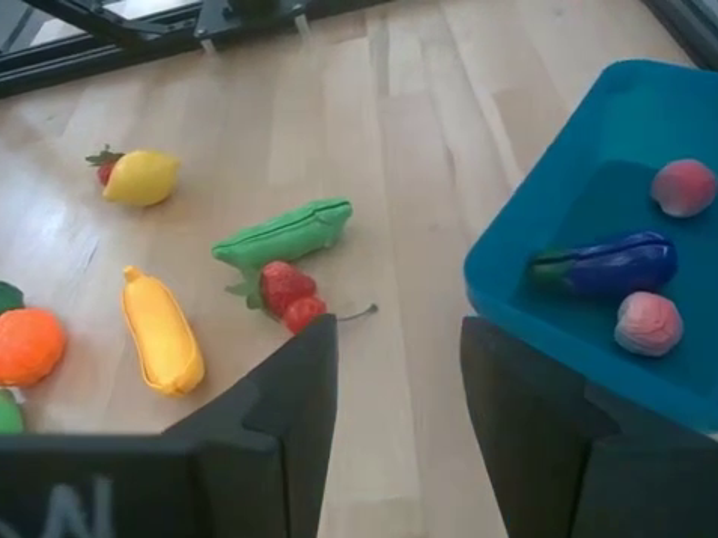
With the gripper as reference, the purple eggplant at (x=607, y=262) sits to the right.
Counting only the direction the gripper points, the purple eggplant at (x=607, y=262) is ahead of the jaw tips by 14 centimetres.
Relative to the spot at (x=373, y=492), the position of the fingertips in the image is higher.
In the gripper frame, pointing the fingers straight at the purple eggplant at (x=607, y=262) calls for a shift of 12 centimetres to the right and 3 centimetres down.
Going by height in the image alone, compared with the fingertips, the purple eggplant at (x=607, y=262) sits higher.
